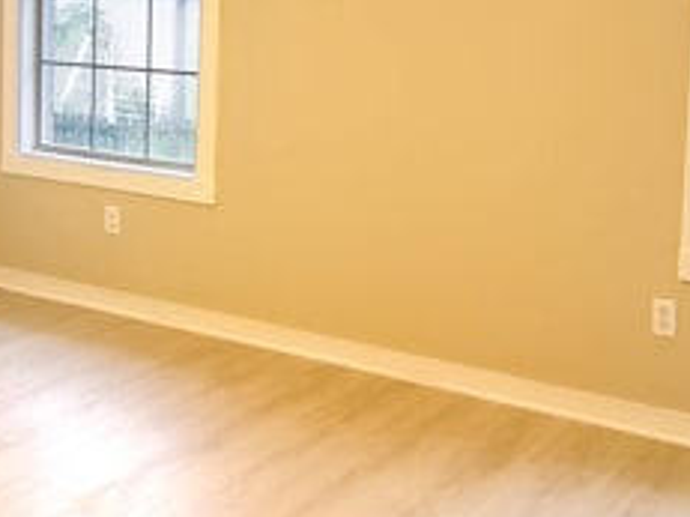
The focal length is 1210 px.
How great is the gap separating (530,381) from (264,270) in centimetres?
104

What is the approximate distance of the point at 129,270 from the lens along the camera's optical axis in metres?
4.78

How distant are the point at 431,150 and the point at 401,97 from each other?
208 mm

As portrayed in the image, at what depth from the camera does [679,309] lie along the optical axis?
3793 millimetres

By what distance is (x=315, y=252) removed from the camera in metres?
4.38

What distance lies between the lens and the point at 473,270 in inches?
161

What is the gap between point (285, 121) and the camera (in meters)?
4.35

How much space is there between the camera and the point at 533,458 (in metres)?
3.66

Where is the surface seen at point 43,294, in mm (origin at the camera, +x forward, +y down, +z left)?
(4974, 151, 1250)

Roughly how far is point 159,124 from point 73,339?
0.92m

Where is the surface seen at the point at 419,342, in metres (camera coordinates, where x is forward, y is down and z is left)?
(4.23, 0.27, -0.24)

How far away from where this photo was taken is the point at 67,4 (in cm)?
488

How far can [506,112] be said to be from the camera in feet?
12.9

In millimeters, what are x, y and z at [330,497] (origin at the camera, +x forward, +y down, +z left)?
(3314, 621, 48)

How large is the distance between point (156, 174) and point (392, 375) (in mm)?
1200

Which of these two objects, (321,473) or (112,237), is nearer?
(321,473)

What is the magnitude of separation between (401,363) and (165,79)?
4.71 feet

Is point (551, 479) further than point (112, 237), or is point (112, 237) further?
point (112, 237)

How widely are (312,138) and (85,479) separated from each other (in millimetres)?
1545

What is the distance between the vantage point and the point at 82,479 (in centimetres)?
330
